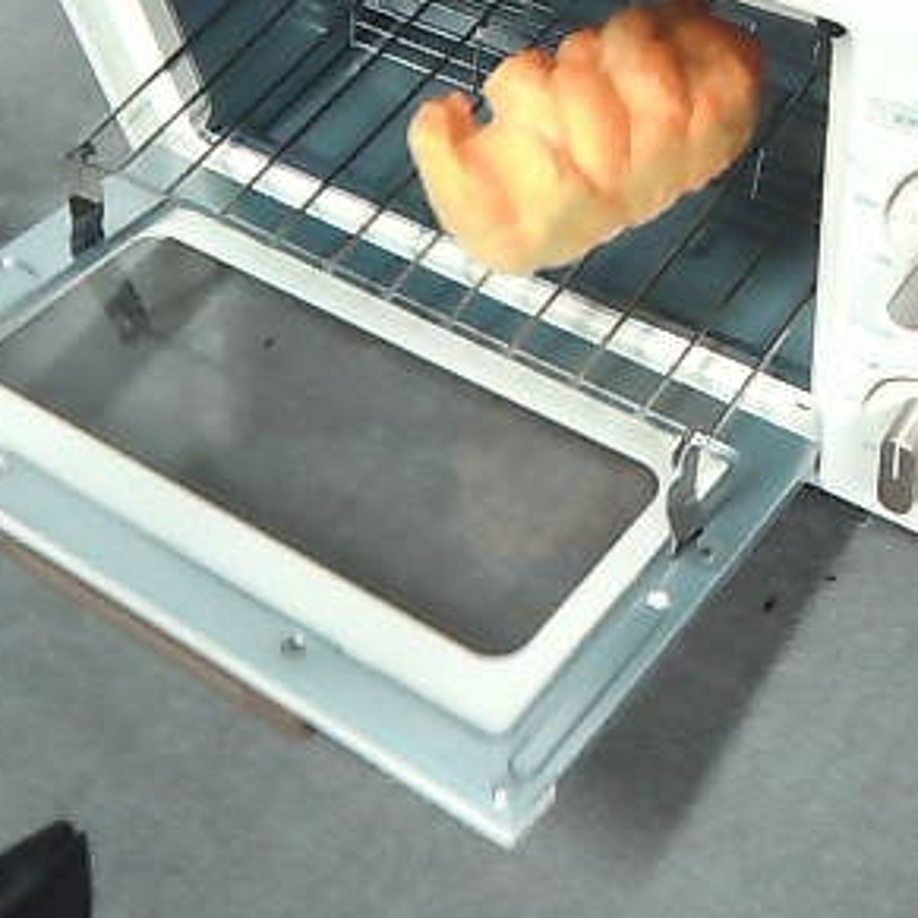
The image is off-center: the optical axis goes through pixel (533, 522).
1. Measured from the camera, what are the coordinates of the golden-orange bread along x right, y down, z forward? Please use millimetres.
[19, -103, 374]
